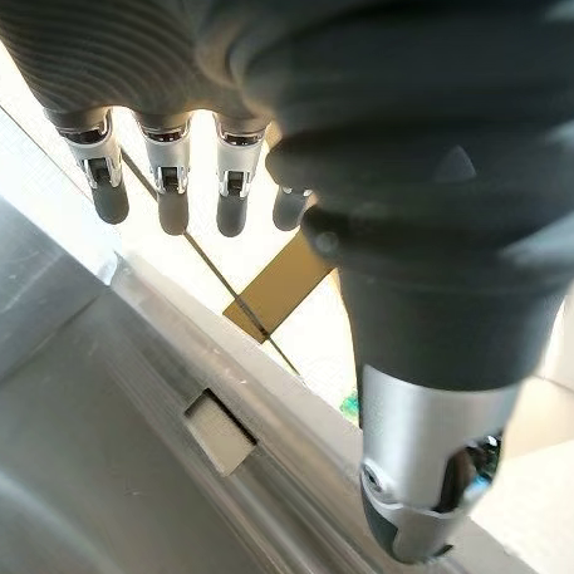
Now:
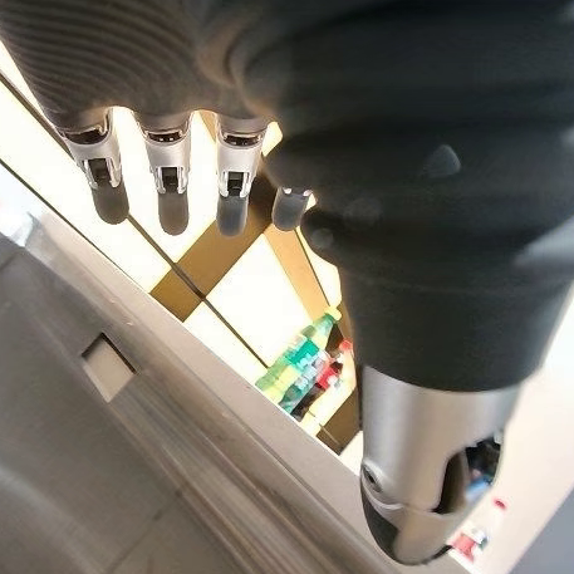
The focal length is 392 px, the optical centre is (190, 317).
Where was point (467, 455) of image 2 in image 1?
on the gripper
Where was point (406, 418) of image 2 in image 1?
on the gripper
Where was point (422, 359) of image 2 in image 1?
on the gripper
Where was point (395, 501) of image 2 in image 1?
on the gripper
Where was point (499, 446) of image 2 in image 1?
on the gripper
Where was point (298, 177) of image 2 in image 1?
on the gripper
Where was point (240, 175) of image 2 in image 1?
on the gripper
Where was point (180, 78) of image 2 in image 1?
on the gripper
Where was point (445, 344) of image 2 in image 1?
on the gripper
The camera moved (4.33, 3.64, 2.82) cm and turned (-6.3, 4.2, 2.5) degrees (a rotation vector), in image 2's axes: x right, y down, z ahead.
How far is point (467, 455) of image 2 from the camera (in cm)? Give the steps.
Match in image 1: it moves with the camera, so can't triangulate
Estimated depth ~ 6.8 cm
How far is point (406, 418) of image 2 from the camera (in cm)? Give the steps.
Match in image 1: it moves with the camera, so can't triangulate
Estimated depth ~ 6.9 cm
